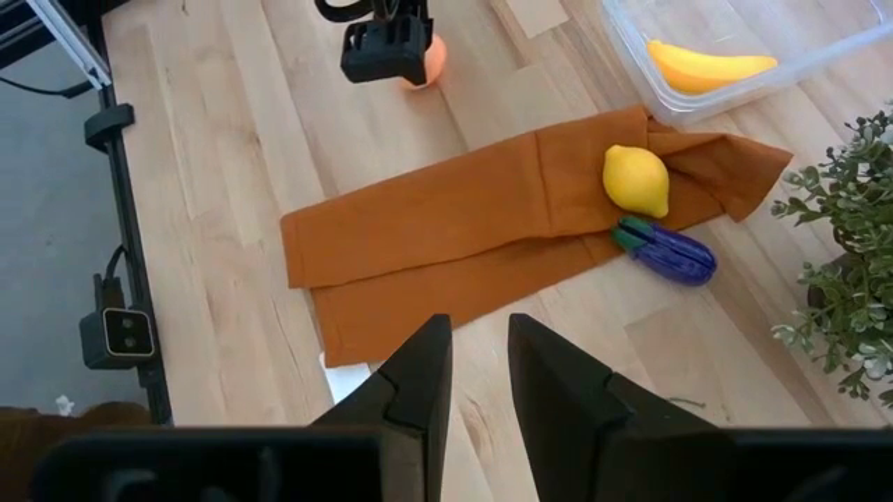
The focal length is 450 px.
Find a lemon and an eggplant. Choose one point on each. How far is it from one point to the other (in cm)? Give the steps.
Lemon: at (634, 176), depth: about 32.9 cm
Eggplant: at (671, 253), depth: about 32.2 cm
Offset across the image: about 6.1 cm
Depth offset = 32.9 - 32.2 = 0.7 cm
Straight-line distance = sqrt(offset across the image^2 + depth offset^2) = sqrt(6.1^2 + 0.7^2) = 6.1 cm
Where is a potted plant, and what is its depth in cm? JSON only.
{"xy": [844, 186], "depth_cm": 22.0}
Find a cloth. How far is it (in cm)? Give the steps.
Position in the image: (454, 237)
Edges: (511, 138), (560, 279)
Span in the image = sqrt((560 - 511)^2 + (279 - 138)^2) = 149 px
Actual span: about 12.6 cm
Depth = focal length * actual span / span in the image = 450 * 12.6 / 149 = 38.1 cm
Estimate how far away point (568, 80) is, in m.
0.402
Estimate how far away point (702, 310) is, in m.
0.332
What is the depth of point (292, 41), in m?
0.479
